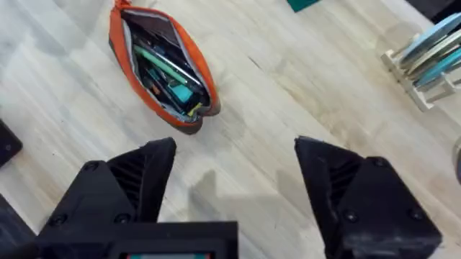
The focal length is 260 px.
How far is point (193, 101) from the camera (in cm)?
43.3
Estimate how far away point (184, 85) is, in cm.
42.6
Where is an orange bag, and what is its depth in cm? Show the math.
Location: (133, 19)
Opposite edges: (131, 84), (191, 39)
Size in the image = √((191 - 131)² + (84 - 39)²) = 75 px
Physical size ≈ 11.4 cm
Depth = focal length · physical size / size in the image = 260 · 11.4 / 75 = 39.5 cm
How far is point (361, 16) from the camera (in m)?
0.51
